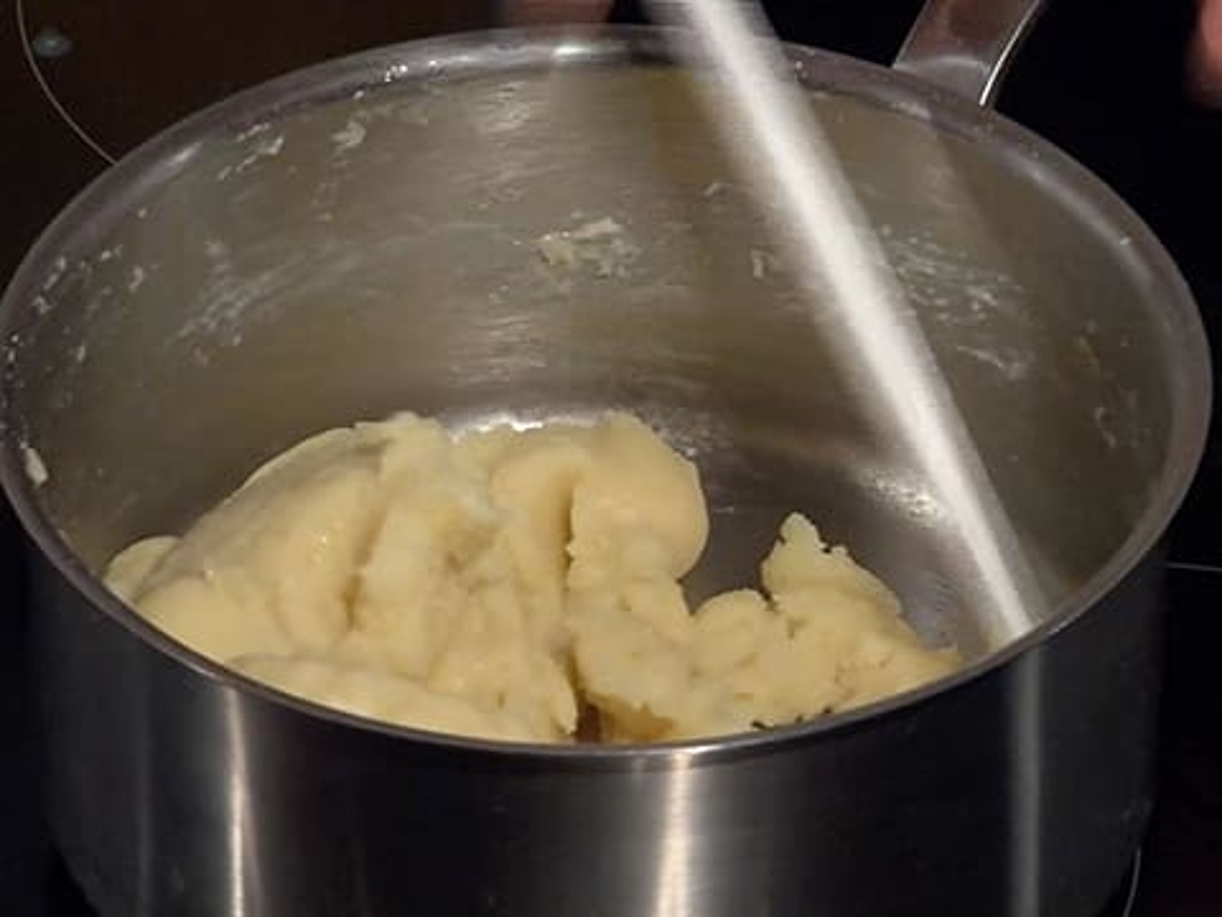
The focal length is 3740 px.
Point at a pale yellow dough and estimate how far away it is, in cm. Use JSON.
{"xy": [512, 592], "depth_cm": 58.5}
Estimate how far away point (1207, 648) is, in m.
0.584
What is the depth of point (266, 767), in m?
0.486
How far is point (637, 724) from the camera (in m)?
0.551
